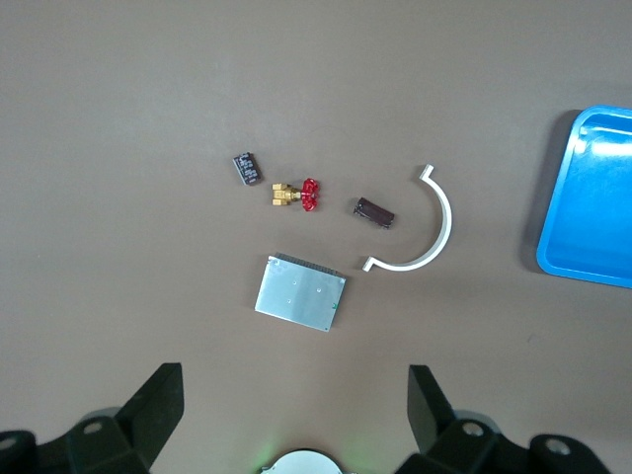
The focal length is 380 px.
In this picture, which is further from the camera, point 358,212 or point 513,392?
point 513,392

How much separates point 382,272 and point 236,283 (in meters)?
0.255

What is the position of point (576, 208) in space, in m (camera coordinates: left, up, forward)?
(-0.419, 0.053, 0.618)

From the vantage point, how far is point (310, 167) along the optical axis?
62.9cm

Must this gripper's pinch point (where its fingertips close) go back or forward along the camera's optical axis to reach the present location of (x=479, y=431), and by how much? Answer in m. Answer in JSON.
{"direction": "back", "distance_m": 0.062}

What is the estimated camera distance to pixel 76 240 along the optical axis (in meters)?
0.671

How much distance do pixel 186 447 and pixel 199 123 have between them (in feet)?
2.000

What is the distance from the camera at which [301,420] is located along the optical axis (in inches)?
28.21

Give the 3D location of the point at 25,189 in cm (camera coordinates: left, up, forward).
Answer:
(51.0, 9.0, 65.7)

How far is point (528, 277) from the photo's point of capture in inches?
25.42

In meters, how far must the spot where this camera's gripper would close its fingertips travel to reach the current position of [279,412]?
0.612

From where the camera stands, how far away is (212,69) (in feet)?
1.989

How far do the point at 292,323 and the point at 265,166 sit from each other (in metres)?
0.277

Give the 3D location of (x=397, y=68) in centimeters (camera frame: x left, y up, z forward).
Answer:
(-12.2, 26.9, 59.3)

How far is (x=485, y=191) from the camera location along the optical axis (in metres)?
0.622

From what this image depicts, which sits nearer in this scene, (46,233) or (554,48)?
(554,48)

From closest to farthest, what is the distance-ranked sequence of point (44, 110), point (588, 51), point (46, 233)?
point (588, 51) < point (44, 110) < point (46, 233)

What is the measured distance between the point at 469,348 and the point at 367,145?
395 millimetres

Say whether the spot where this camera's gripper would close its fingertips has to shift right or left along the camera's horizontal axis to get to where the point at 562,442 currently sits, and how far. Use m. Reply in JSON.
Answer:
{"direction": "right", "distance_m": 0.071}

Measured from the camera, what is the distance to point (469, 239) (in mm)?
638

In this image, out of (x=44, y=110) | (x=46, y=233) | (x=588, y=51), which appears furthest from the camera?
(x=46, y=233)

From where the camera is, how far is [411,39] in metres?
0.585

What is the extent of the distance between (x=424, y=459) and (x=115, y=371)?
777mm

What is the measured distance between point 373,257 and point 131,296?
43.8cm

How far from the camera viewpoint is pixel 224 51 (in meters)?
0.600

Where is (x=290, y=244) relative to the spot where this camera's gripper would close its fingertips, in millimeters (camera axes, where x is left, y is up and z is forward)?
(38, 57, 490)

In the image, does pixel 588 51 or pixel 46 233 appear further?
pixel 46 233
